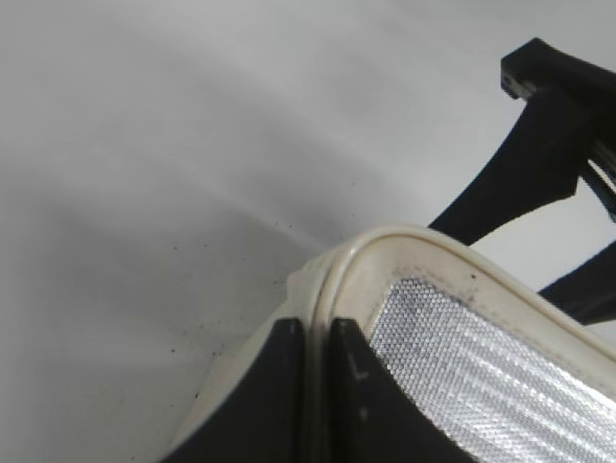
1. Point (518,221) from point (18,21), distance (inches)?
Estimated: 12.4 inches.
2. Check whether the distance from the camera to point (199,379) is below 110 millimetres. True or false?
False
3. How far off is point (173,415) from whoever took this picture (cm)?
It's 22.9 centimetres away.
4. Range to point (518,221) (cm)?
Point (518,221) sits about 34.0 centimetres away.
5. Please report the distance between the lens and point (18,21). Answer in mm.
That's 266 millimetres.
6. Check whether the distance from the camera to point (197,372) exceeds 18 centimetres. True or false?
True
